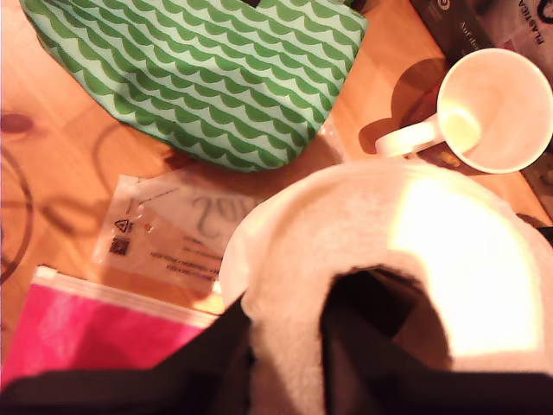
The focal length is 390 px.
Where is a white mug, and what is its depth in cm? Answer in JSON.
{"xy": [492, 107], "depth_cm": 29.7}
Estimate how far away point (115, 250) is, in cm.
30.0
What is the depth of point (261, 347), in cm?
9.3
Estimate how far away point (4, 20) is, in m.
0.298
